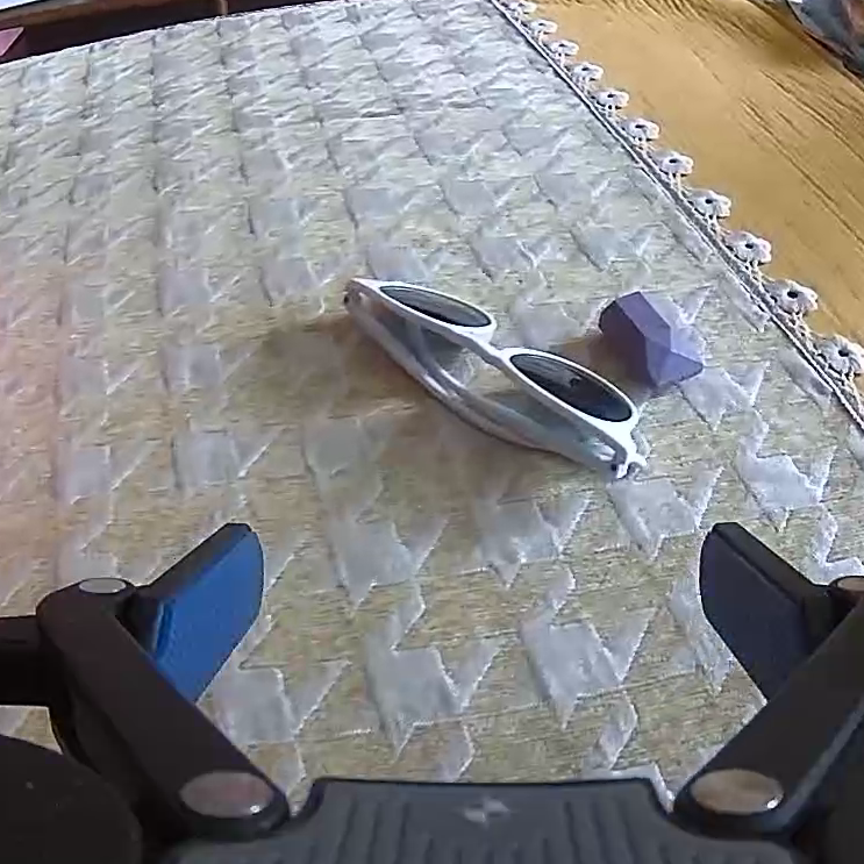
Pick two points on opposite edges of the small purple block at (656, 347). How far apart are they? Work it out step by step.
True span ≈ 3.7 cm
Edges: (623, 295), (680, 384)
Span in pixels = √((680 − 623)² + (384 − 295)²) = 106 px
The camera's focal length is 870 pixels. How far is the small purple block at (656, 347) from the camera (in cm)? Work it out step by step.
Distance from the camera = focal length × true span ÷ span in pixels = 870 × 3.7 ÷ 106 = 30.4 cm
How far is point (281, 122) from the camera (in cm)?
43.0
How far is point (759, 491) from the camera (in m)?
0.264
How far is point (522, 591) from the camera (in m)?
0.237
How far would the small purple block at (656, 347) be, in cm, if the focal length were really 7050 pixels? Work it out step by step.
Distance from the camera = focal length × true span ÷ span in pixels = 7050 × 3.7 ÷ 106 = 246.1 cm
